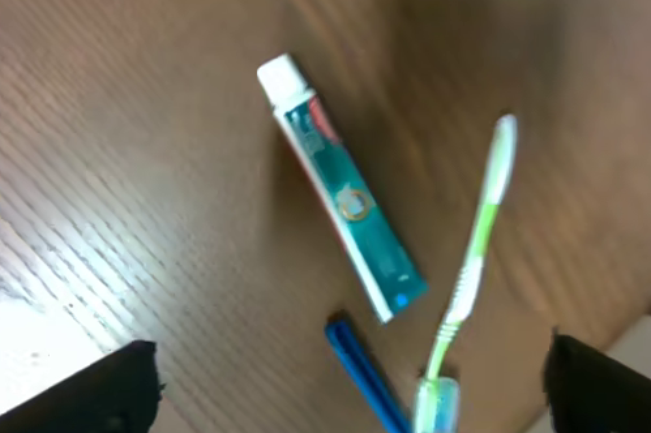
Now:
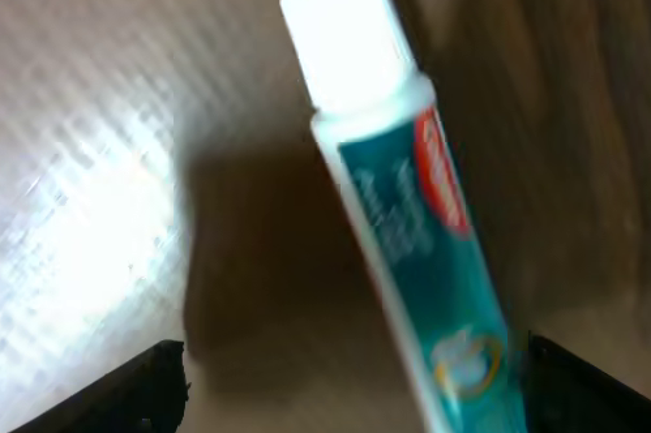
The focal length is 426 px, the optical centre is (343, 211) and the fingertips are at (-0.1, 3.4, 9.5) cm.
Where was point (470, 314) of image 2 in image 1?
[347, 177]
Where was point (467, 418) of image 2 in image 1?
[359, 233]
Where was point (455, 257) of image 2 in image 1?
[334, 151]
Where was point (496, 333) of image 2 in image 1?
[362, 190]
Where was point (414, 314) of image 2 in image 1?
[322, 178]
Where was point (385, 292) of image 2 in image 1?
[309, 169]
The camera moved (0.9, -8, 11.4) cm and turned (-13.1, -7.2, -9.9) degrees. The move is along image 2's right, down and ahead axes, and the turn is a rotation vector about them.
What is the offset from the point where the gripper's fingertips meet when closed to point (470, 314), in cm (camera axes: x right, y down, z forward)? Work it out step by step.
Match in image 1: (347, 177)
Lens distortion: small
Without the rotation = (347, 177) rotated by (13.1, 7.2, 9.9) degrees = (417, 81)
Parallax in y = 81 - 314 = -233 px
Pixels from centre = 81 - 211 = -130 px
Depth = (focal length * move down - pixels from centre * move ahead) / parallax = (426 * (-8) - (-130) * 11.4) / (-233) = (-3408 - (-1482)) / (-233) = -1926 / (-233) = 8.3 cm
Right of the camera = (x - centre x) * depth / focal length = (470 - 343) * 8.3 / 426 = 2.5 cm
Down from the camera = (y - centre y) * depth / focal length = (314 - 211) * 8.3 / 426 = 2.0 cm
From the fingertips = (right, down, depth) - fingertips = (2.5, 2.0, 8.3) - (-0.1, 3.4, 9.5) = (2.6, -1.4, -1.2) cm
Between the fingers? maybe
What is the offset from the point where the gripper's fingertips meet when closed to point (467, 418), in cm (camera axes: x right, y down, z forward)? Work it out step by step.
Match in image 1: (359, 233)
Lens distortion: small
Without the rotation = (359, 233) rotated by (13.1, 7.2, 9.9) degrees = (418, 142)
Parallax in y = 142 - 418 = -276 px
Pixels from centre = 142 - 211 = -69 px
Depth = (focal length * move down - pixels from centre * move ahead) / parallax = (426 * (-8) - (-69) * 11.4) / (-276) = (-3408 - (-786.6)) / (-276) = -2621.4 / (-276) = 9.5 cm
Right of the camera = (x - centre x) * depth / focal length = (467 - 343) * 9.5 / 426 = 2.8 cm
Down from the camera = (y - centre y) * depth / focal length = (418 - 211) * 9.5 / 426 = 4.6 cm
From the fingertips = (right, down, depth) - fingertips = (2.8, 4.6, 9.5) - (-0.1, 3.4, 9.5) = (2.9, 1.2, 0.0) cm
Between the fingers? maybe
